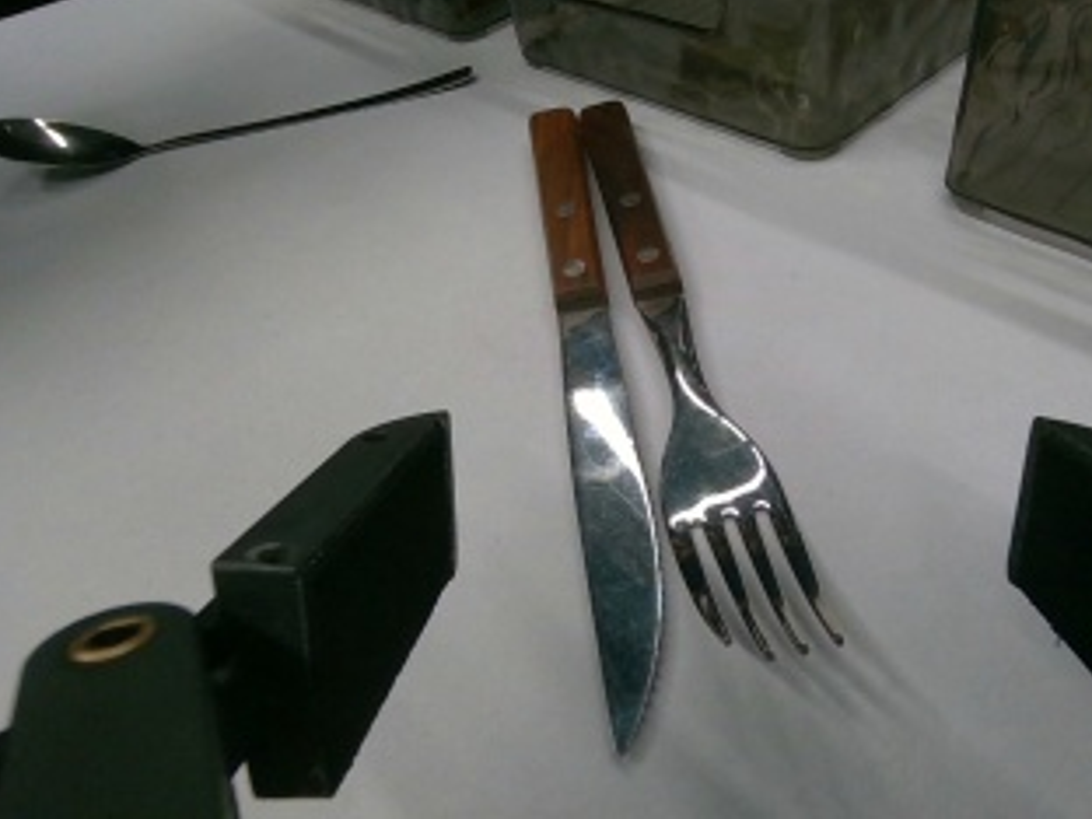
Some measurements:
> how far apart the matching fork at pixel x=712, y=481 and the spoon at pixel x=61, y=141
0.30 meters
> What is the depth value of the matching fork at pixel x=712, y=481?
0.15 meters
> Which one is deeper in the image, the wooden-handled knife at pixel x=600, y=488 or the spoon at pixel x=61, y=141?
the spoon
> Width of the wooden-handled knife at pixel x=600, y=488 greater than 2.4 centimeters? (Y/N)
N
